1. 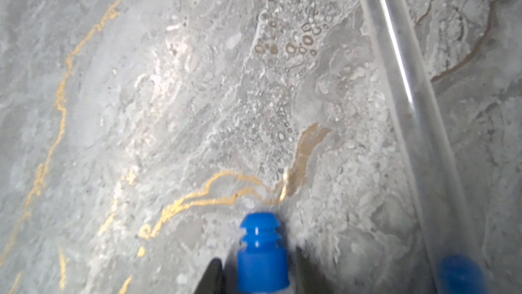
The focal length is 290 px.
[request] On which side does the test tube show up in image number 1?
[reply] Right.
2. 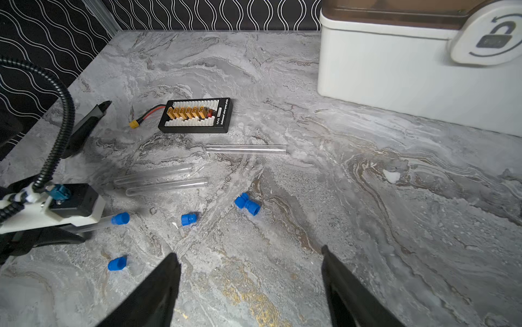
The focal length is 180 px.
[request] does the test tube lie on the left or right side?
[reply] Left.
